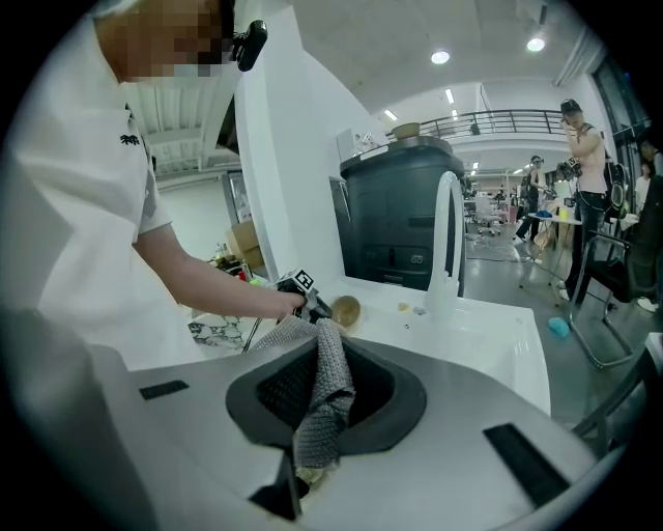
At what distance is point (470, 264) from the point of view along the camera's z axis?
1.717 m

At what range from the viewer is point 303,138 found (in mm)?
507

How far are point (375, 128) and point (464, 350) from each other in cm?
358.2

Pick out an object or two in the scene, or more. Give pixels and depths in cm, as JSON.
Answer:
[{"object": "cloth", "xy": [322, 400], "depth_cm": 6.7}]

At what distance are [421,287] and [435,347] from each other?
0.328 m

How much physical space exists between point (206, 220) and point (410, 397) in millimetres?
3513

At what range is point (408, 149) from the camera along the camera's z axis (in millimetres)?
467

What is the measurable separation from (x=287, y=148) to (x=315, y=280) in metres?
0.504

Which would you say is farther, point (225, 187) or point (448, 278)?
point (225, 187)

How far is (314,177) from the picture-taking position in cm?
56.8

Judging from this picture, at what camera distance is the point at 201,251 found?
2.462 meters

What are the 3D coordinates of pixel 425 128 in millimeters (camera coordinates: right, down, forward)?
(2658, -3766, 3252)

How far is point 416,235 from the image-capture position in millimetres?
592

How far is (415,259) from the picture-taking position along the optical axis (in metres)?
0.622

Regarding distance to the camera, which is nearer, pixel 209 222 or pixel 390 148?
pixel 390 148

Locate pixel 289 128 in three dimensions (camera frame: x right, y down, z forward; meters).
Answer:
(-0.154, -0.484, 0.461)

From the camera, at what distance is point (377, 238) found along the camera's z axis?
2.377 feet

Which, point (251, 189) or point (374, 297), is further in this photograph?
point (251, 189)
